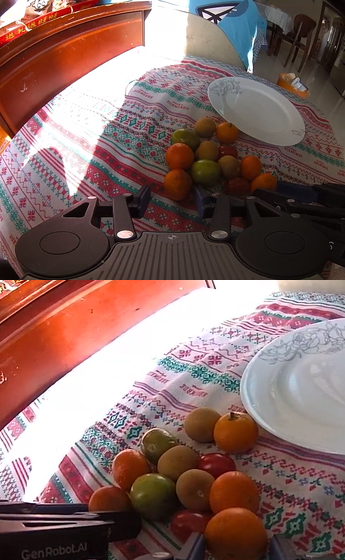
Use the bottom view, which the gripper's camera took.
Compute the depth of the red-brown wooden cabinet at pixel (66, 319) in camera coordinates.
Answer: 44.0 cm
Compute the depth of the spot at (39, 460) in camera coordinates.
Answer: 33.5 cm
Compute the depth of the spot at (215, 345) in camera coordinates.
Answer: 37.9 cm
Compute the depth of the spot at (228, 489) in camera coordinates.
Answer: 17.4 cm
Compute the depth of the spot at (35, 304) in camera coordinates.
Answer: 40.6 cm
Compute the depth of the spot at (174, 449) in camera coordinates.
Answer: 22.6 cm
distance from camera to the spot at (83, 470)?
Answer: 28.7 cm
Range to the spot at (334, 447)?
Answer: 17.4 cm
